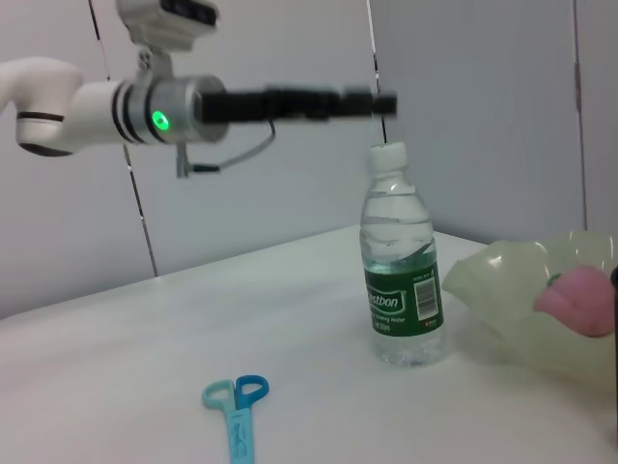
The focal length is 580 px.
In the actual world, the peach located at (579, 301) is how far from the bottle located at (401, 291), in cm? approximately 14.1 cm
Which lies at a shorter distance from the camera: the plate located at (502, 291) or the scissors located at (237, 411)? the scissors
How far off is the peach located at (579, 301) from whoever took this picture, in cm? approximately 46.4 cm
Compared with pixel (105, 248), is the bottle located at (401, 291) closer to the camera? yes
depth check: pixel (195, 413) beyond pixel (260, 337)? no
